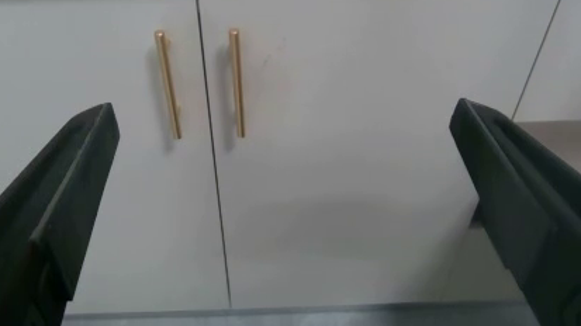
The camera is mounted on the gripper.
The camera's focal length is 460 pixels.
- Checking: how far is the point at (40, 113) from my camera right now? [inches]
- roughly 20.7 inches
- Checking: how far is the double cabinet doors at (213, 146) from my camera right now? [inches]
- roughly 23.5 inches
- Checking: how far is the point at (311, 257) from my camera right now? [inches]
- roughly 31.2 inches
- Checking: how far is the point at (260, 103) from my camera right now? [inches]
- roughly 22.0 inches
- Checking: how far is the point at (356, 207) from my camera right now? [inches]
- roughly 28.2 inches
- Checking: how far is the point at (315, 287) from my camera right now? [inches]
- roughly 33.9 inches
